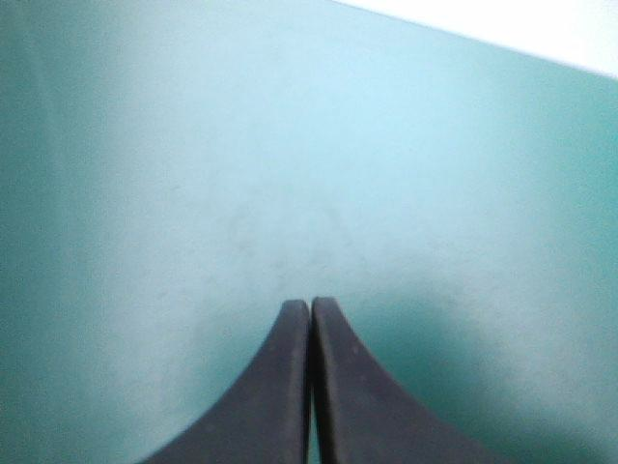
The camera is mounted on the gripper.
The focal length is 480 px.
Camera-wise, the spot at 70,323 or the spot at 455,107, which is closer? The spot at 70,323
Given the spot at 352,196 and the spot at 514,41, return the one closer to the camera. The spot at 352,196
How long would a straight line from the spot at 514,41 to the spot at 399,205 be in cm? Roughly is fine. 30 centimeters
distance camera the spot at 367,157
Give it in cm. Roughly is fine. 47 centimeters
